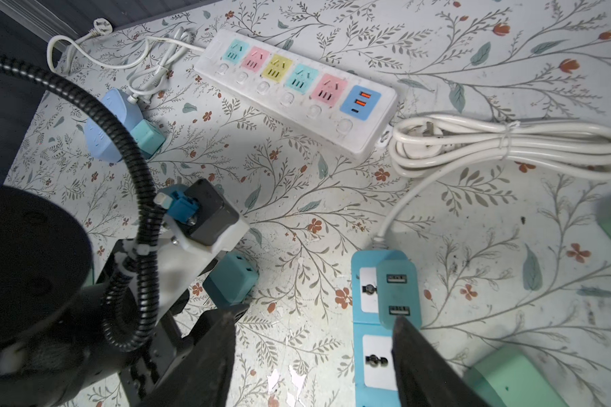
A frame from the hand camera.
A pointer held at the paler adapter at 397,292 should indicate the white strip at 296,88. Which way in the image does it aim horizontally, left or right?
left
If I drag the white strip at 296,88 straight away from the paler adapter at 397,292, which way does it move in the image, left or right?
left
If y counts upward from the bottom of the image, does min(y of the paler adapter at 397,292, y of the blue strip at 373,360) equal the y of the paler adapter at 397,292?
no
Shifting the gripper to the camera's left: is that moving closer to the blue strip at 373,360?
no
